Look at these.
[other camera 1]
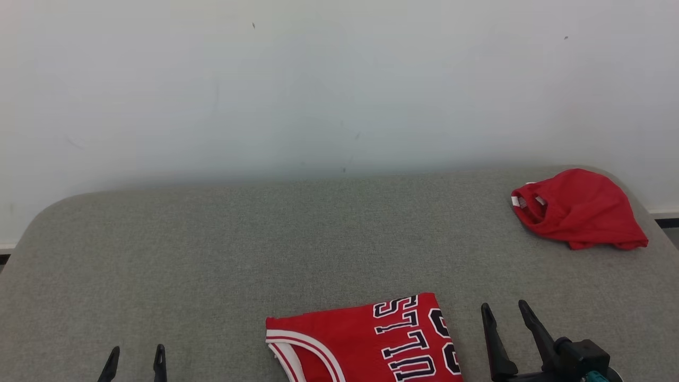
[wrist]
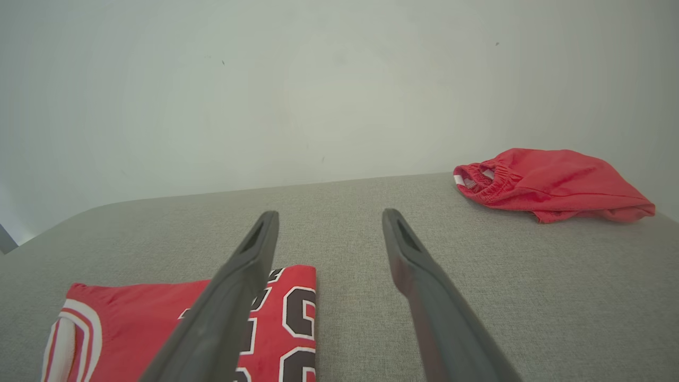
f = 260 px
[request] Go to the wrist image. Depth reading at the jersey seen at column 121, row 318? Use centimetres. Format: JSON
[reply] {"estimate_cm": 20.4}
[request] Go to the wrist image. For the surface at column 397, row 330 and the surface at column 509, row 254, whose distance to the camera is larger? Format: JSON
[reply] {"estimate": "surface at column 509, row 254"}
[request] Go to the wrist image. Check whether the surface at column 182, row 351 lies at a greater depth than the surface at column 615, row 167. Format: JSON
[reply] {"estimate": false}
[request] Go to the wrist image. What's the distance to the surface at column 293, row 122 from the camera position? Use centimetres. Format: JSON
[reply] {"estimate_cm": 62.6}
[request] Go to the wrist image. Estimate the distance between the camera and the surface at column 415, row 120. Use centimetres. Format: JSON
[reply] {"estimate_cm": 60.0}
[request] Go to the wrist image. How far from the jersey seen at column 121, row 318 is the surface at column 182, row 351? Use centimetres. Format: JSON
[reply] {"estimate_cm": 21.3}
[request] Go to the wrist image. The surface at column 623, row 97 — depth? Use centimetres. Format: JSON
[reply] {"estimate_cm": 53.5}
